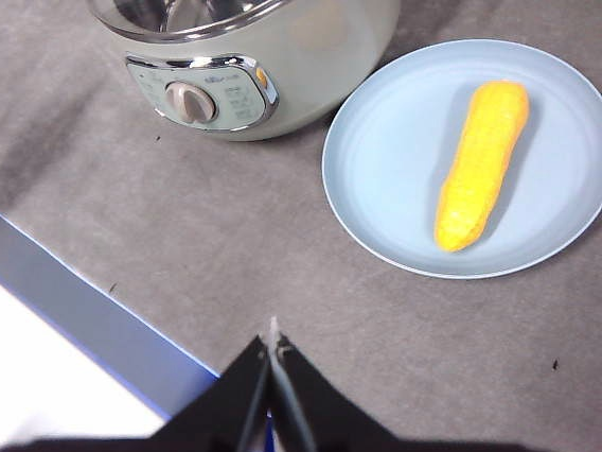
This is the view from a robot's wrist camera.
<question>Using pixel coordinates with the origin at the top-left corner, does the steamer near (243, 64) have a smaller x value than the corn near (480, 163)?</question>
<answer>yes</answer>
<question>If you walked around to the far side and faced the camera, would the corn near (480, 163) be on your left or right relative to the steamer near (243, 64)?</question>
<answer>left</answer>
